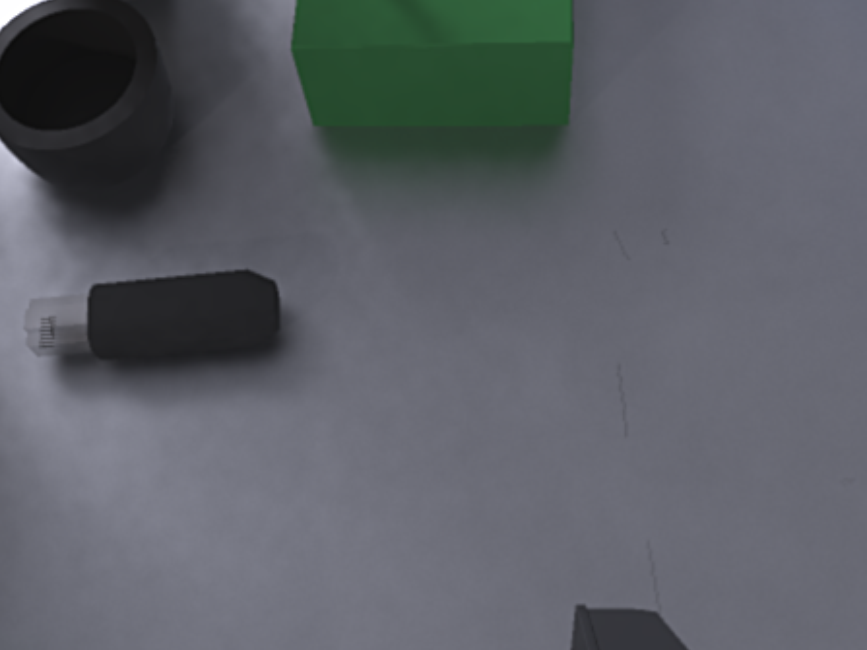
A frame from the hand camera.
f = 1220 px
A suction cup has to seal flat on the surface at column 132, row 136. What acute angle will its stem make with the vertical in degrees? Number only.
88
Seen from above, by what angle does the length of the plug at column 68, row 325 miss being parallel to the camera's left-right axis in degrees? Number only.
4
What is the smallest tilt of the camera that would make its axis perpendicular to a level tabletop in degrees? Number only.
23
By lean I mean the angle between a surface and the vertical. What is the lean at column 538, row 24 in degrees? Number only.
90
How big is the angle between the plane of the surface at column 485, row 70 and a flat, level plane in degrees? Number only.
90
